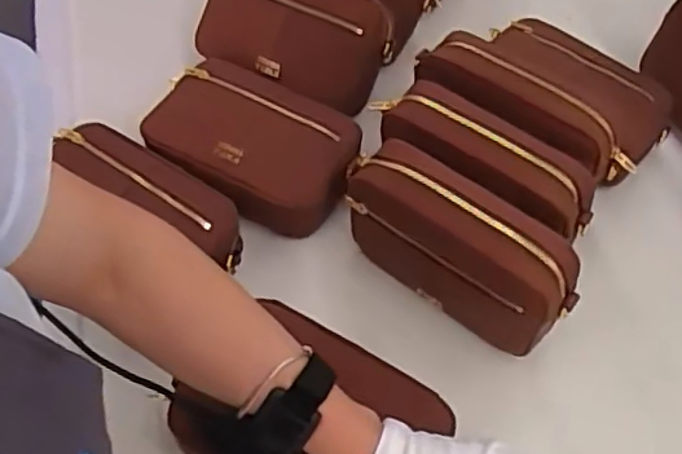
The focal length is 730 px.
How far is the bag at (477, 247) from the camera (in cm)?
60.5
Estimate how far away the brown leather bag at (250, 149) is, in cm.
69.8
